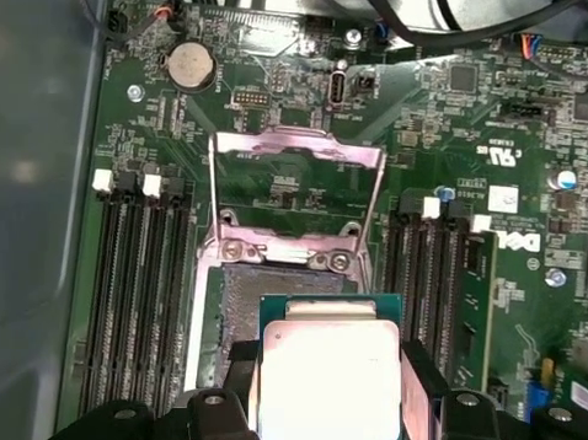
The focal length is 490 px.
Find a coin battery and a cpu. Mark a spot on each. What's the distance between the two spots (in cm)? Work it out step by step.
Coin battery: at (190, 66), depth ≈ 21.4 cm
Cpu: at (329, 380), depth ≈ 14.4 cm
Difference in the image plane ≈ 12.0 cm
Depth difference = 21.4 - 14.4 = 7.0 cm
Straight-line distance = √(difference in the image plane² + depth difference²) = √(12.0² + 7.0²) = 13.9 cm
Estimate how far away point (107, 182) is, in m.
0.197
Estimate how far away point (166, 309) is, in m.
0.210
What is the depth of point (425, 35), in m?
0.211
